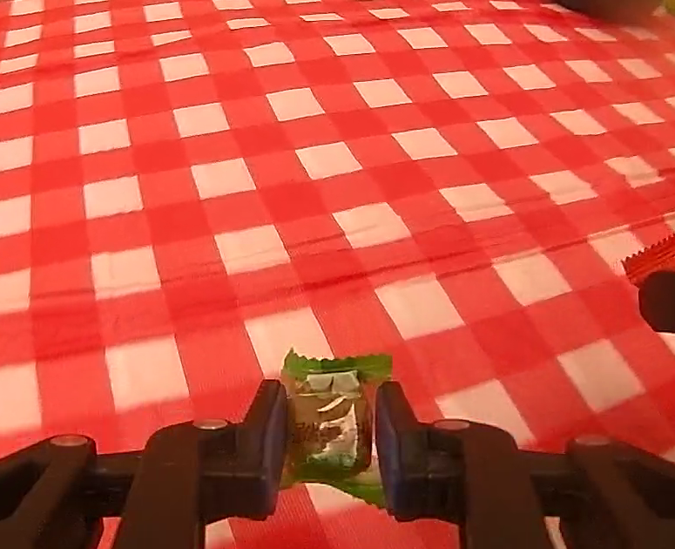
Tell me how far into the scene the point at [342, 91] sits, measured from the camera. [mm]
373 mm

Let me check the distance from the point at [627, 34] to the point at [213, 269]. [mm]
419 mm

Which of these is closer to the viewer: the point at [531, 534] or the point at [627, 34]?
the point at [531, 534]

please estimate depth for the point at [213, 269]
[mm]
266 mm

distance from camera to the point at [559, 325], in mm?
258 mm

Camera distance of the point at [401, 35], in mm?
428 mm

